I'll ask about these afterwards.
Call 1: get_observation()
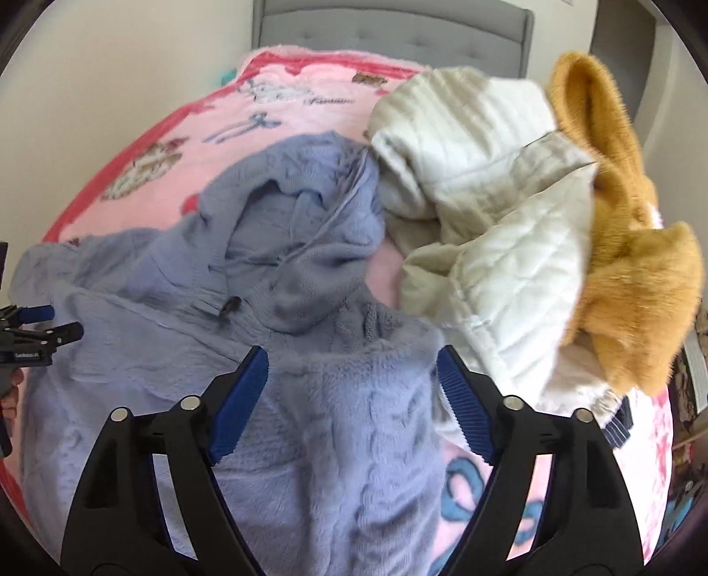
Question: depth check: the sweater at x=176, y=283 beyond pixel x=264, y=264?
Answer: No.

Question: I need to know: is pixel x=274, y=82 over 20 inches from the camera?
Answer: Yes.

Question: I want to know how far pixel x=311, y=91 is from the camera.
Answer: 27.3 inches.

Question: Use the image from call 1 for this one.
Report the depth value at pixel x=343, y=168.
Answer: 13.4 inches.

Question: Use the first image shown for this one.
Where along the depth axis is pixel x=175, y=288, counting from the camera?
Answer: 8.6 inches.

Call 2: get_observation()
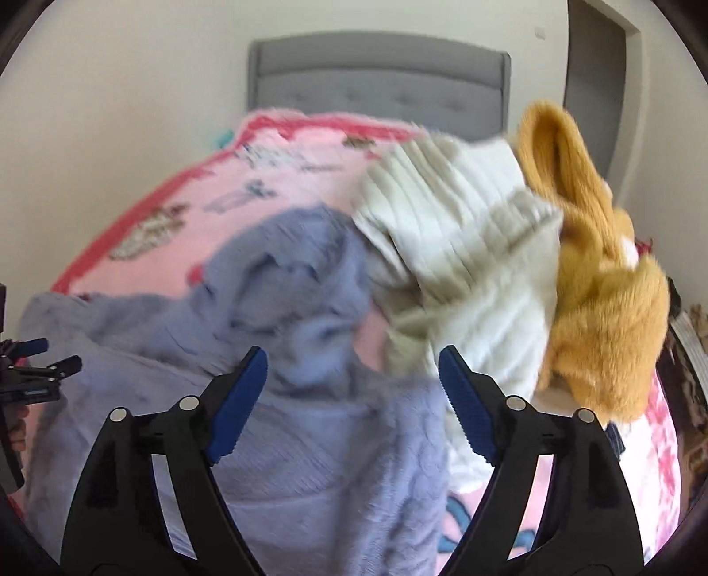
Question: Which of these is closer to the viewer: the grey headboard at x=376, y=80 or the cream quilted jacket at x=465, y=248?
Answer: The cream quilted jacket.

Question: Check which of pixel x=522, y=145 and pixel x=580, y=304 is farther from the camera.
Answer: Pixel x=522, y=145.

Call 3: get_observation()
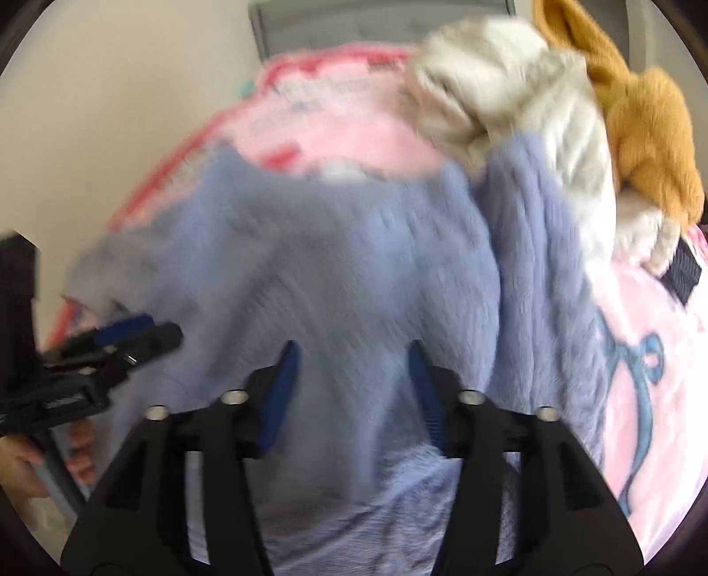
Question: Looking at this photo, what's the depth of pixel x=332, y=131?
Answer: 17.9 inches.

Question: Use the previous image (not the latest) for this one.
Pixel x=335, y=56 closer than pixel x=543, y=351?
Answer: No.

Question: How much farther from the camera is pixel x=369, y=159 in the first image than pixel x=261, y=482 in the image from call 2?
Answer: 4.1 inches.

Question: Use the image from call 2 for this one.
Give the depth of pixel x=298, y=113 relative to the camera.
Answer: 47.9 inches.

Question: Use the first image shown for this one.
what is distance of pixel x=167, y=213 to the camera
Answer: 12.6 inches.

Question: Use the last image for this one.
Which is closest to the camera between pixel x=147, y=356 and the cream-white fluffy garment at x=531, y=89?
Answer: Pixel x=147, y=356.

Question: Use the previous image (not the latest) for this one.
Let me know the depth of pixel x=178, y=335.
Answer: 10.2 inches.

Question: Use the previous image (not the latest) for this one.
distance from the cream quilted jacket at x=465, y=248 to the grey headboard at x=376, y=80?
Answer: 56.0 inches.

